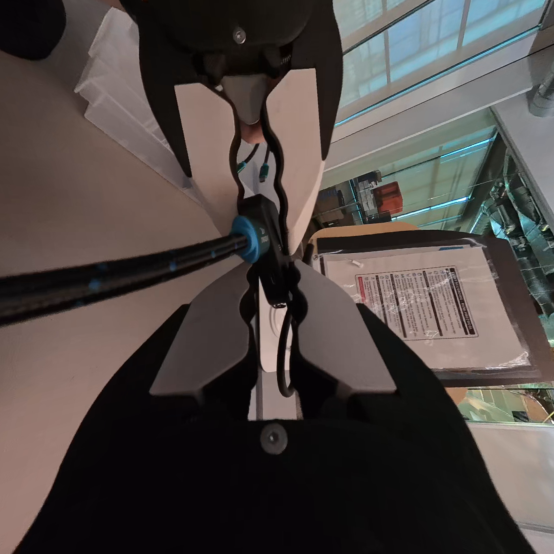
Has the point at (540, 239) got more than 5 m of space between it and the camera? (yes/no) no
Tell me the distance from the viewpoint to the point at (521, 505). 2.58 m
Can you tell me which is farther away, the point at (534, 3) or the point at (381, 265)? the point at (534, 3)
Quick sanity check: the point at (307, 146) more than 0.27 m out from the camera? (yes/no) no
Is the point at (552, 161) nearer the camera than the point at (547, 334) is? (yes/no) yes
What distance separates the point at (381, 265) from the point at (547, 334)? 4.59 m
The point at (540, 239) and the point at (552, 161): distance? 1.01 m
